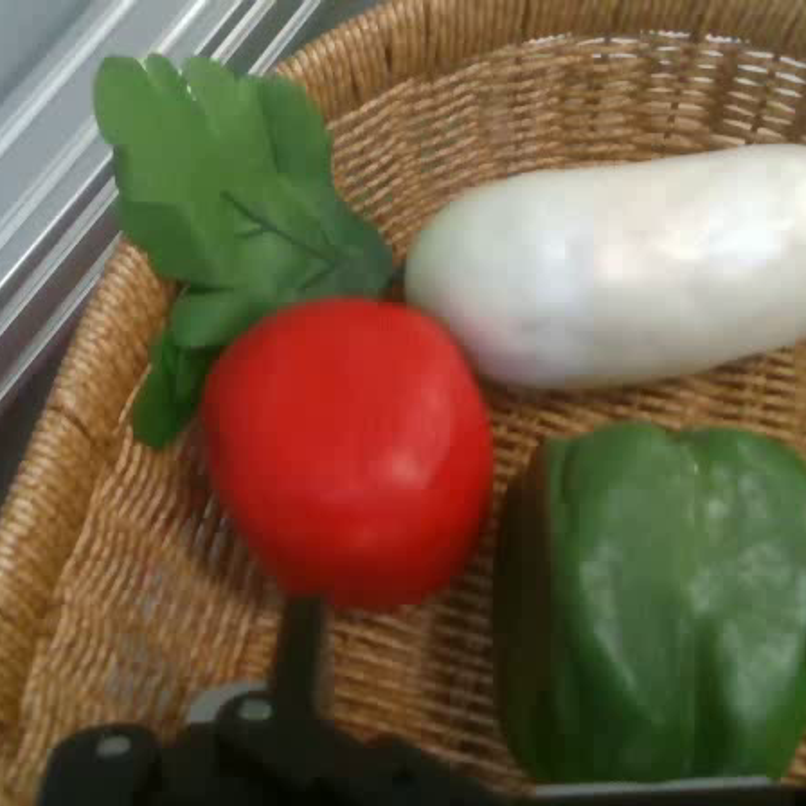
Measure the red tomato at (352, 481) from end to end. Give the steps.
Real size ≈ 7.3 cm
Opposite edges: (332, 299), (366, 605)
Size in the image = √((366 − 332)² + (605 − 299)²) = 308 px
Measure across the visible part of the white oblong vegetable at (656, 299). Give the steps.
Real size ≈ 5.4 cm
Opposite edges: (640, 164), (665, 375)
Size in the image = √((665 − 640)² + (375 − 164)²) = 212 px
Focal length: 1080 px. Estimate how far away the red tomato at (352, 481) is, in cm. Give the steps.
Depth = focal length × real size / size in the image = 1080 × 7.3 / 308 = 25.6 cm
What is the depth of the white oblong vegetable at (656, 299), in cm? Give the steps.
Depth = focal length × real size / size in the image = 1080 × 5.4 / 212 = 27.5 cm
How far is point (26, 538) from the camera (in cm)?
23.6
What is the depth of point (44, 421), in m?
0.243
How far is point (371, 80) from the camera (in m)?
0.299
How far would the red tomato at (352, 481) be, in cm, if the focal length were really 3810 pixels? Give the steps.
Depth = focal length × real size / size in the image = 3810 × 7.3 / 308 = 90.3 cm
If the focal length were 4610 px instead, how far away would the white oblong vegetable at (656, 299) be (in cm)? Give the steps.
Depth = focal length × real size / size in the image = 4610 × 5.4 / 212 = 117.4 cm
